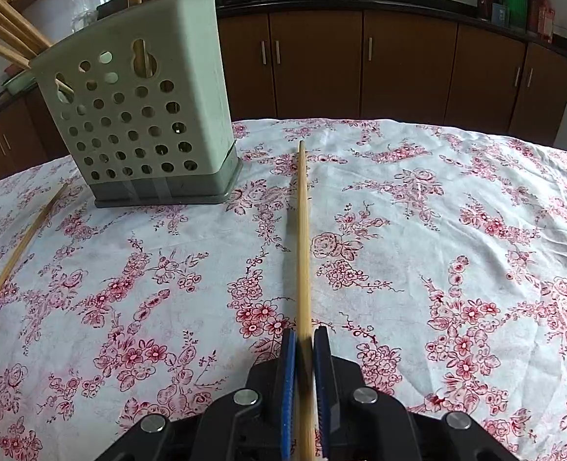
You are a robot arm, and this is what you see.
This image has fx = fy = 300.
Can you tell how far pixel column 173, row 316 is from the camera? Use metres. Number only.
0.144

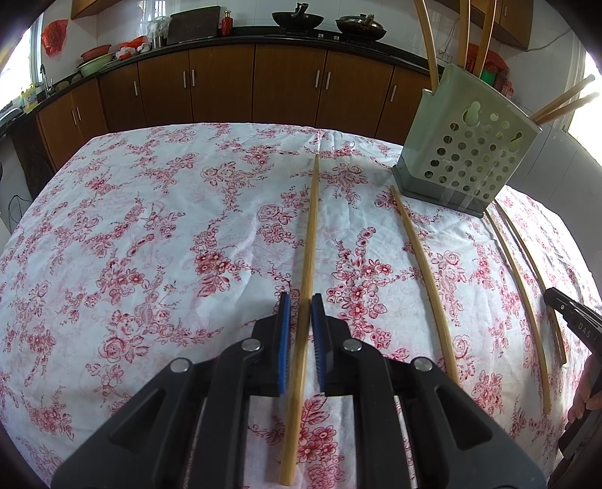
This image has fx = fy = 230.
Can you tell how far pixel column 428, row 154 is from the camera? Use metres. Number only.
0.181

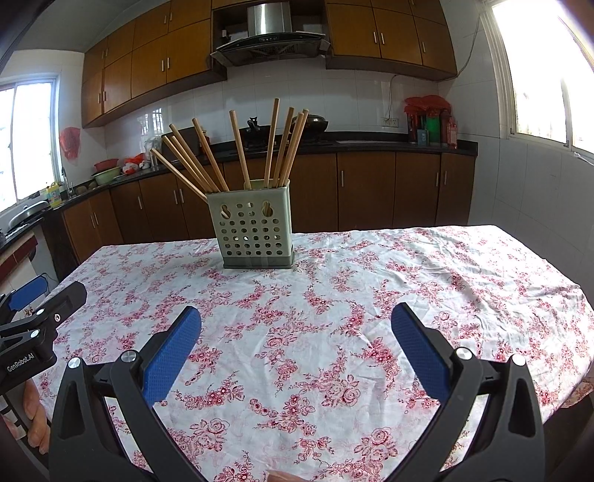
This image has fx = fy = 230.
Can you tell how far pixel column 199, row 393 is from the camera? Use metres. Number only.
0.182

